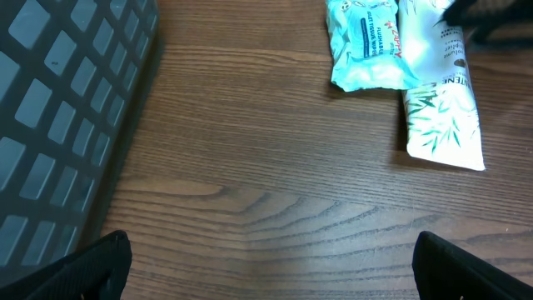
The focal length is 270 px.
If the gripper were to line up with the long packet at (439, 103), would it shift left or right? Answer: right
What is the teal packet at (371, 67)'s position relative to the fingertips, in the tool frame (inches)? Answer: 3.7 to the right, 1.3 up and 7.2 forward
How far does the TCP still need to travel forward to reach the level of the long packet at (439, 103) (inches)? Just the number. Answer: 5.9
